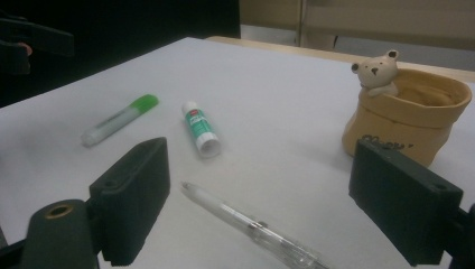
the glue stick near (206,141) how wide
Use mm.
22 mm
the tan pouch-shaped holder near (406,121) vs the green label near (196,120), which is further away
the green label
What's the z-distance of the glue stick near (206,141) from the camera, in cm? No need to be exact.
26 cm
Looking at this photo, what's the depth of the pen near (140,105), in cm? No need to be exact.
36 cm
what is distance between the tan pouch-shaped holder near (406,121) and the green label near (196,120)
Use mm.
209 mm
